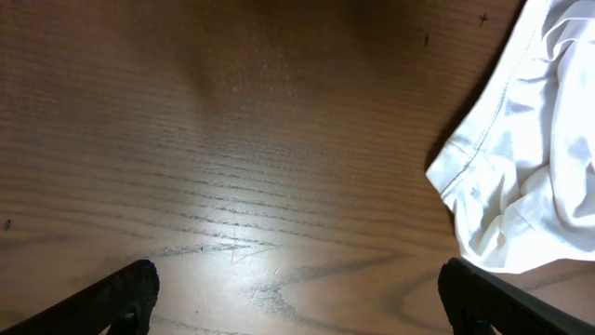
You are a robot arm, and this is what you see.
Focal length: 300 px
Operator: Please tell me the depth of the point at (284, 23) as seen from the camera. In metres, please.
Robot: Close to 0.164 m.
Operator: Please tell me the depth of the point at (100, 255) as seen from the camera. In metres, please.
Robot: Close to 0.187 m.
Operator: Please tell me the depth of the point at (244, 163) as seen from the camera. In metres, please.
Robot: Close to 0.184 m.
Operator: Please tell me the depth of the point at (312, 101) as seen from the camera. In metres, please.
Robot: Close to 0.179 m.
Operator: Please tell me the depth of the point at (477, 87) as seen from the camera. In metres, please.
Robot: Close to 0.193 m.
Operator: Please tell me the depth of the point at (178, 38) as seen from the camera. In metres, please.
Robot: Close to 0.158 m.
